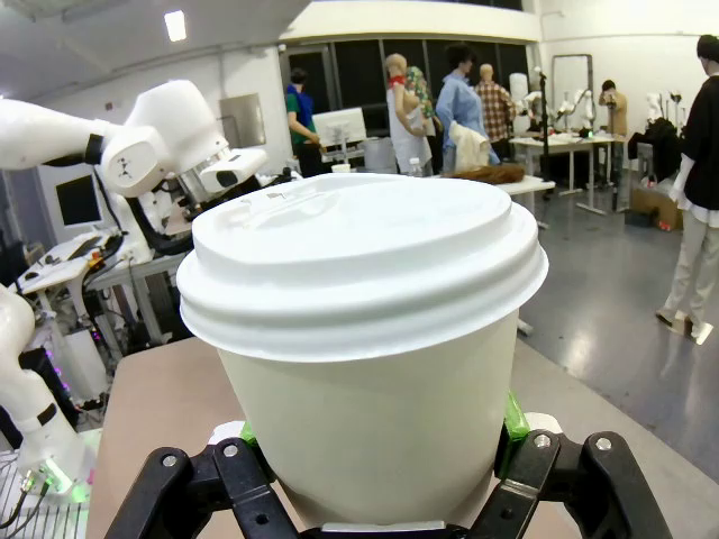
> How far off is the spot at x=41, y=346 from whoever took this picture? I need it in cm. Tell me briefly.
The spot at x=41, y=346 is at a depth of 175.6 cm.
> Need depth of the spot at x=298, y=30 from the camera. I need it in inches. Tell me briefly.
The z-distance from the camera to the spot at x=298, y=30 is 211.9 in.
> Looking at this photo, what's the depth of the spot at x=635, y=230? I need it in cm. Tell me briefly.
The spot at x=635, y=230 has a depth from the camera of 358.7 cm.
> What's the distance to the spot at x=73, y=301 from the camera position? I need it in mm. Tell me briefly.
In this image, the depth of the spot at x=73, y=301 is roughly 1883 mm.
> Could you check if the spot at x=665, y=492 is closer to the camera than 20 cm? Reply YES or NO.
NO
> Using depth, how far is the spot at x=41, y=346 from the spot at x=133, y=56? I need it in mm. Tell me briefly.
The straight-line distance between the spot at x=41, y=346 and the spot at x=133, y=56 is 4392 mm.
